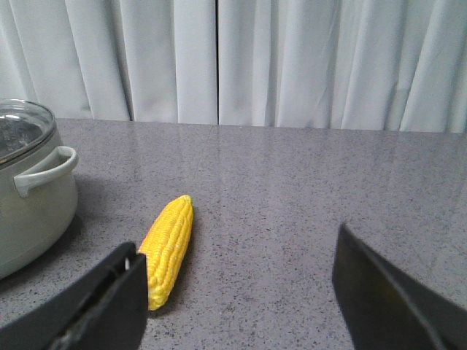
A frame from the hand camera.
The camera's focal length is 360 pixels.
- the pot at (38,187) side-to-side offset from the jaws: Left 0.202 m
- side offset from the jaws to the corn: Left 0.074 m
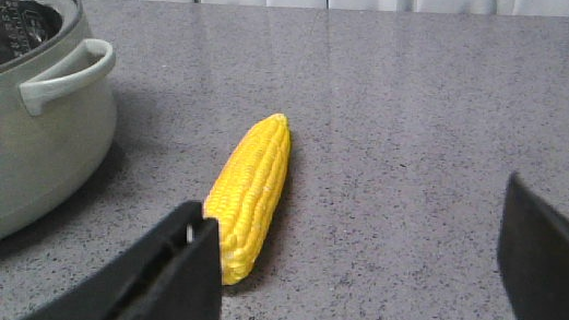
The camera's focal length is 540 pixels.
- the pot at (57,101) side-to-side offset from the jaws: Left 0.200 m
- side offset from the jaws to the corn: Left 0.074 m
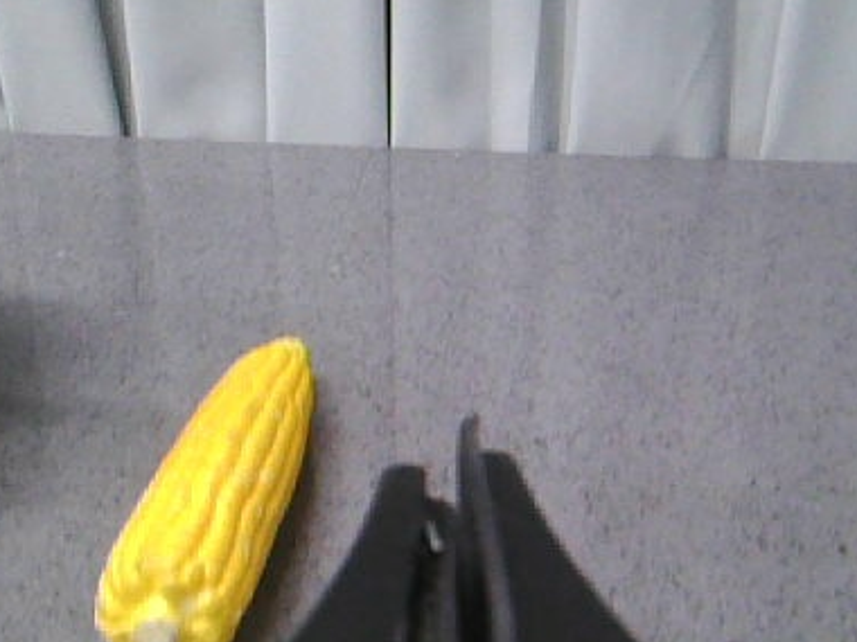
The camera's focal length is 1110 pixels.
- the corn side-to-side offset from the jaws: Left 0.078 m
